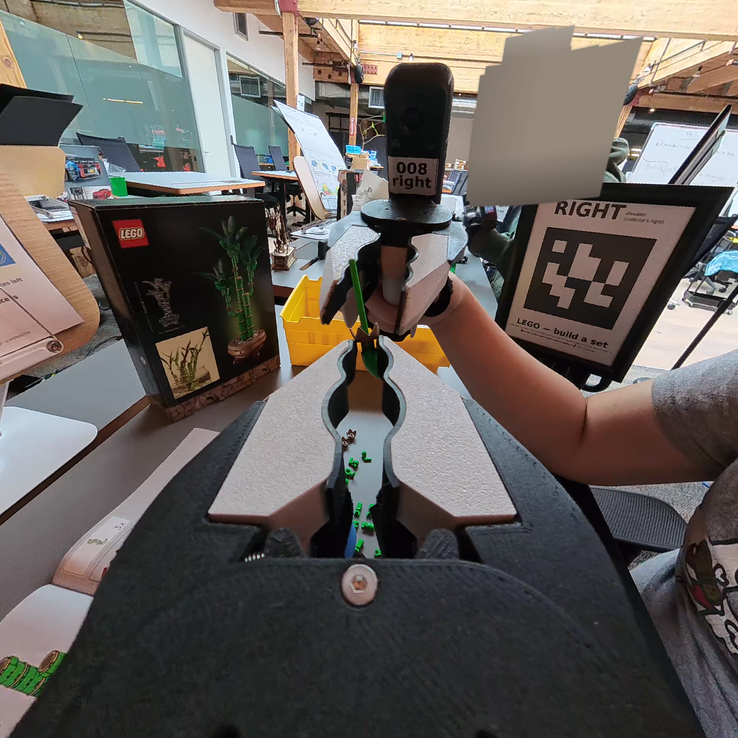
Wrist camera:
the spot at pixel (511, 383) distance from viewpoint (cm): 33.9
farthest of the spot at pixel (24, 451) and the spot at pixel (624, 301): spot at pixel (624, 301)
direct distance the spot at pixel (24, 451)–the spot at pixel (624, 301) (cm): 86.2
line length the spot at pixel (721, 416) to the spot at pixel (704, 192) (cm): 33.7
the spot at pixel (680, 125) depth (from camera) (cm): 263.4
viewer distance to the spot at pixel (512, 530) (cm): 6.2
